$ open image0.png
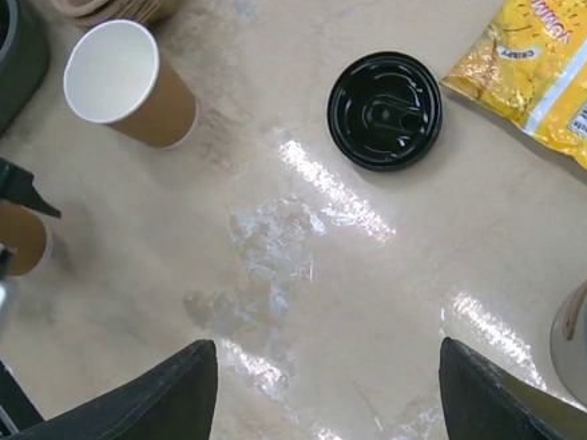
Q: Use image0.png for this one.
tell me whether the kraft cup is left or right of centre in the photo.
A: left
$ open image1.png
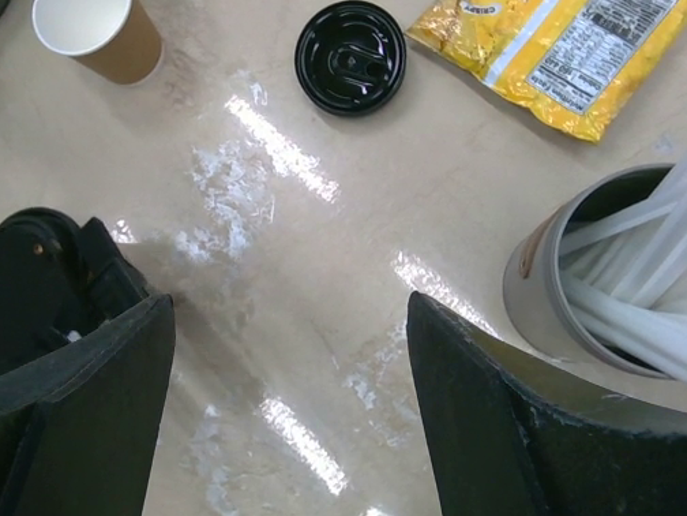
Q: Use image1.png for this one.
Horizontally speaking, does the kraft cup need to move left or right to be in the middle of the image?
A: right
